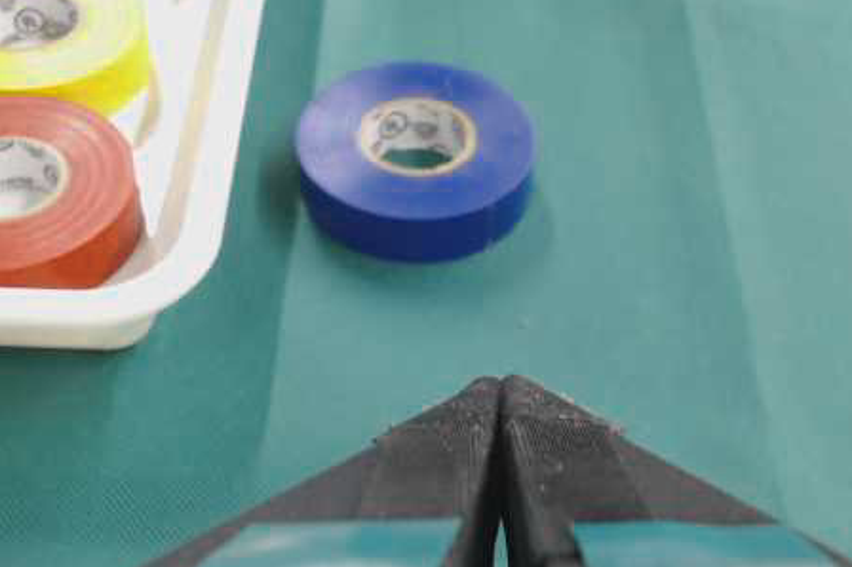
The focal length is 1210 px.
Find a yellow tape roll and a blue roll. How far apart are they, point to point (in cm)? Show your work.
Yellow tape roll: at (40, 23), depth ≈ 38.4 cm
Blue roll: at (413, 151), depth ≈ 38.3 cm
Difference across the image ≈ 12.5 cm
Depth difference = 38.4 - 38.3 = 0.1 cm
Distance = √(difference across the image² + depth difference²) = √(12.5² + 0.1²) = 12.5 cm
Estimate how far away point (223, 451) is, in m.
0.30
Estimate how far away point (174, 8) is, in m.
0.42
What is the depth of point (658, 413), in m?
0.32
